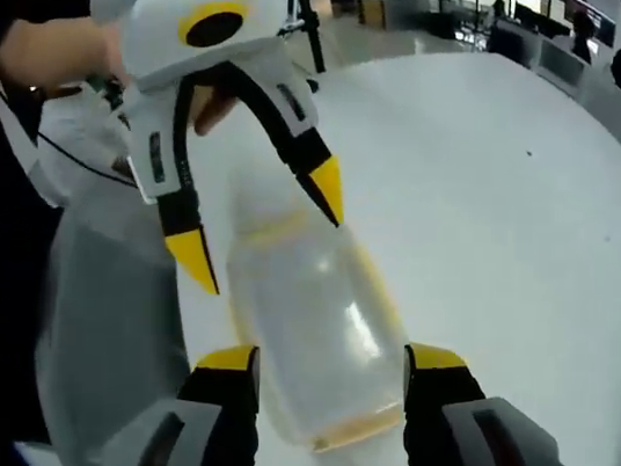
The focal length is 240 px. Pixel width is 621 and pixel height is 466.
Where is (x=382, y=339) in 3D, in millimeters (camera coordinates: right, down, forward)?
(66, 100, 207)

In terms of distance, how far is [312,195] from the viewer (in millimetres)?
153

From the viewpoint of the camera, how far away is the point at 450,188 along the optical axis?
0.280 metres

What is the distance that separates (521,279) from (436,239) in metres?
0.118

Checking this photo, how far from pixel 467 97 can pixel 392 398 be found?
22.27 inches

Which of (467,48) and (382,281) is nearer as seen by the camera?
(382,281)

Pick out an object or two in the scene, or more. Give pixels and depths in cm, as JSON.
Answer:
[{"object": "container", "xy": [320, 334], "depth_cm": 22.4}]

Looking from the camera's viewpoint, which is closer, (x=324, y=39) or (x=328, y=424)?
(x=328, y=424)

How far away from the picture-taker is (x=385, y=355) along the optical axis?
199 millimetres

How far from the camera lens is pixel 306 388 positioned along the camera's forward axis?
196 mm

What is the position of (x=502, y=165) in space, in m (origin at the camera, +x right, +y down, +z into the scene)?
(0.293, -0.105, 0.282)

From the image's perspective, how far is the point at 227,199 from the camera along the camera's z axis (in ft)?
1.158

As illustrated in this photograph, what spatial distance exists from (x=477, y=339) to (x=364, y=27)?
16.725 ft

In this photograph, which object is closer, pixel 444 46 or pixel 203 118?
pixel 203 118

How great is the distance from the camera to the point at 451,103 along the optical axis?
0.388 meters

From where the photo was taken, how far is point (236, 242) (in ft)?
1.001

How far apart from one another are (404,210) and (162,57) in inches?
10.91

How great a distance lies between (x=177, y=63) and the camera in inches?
3.10
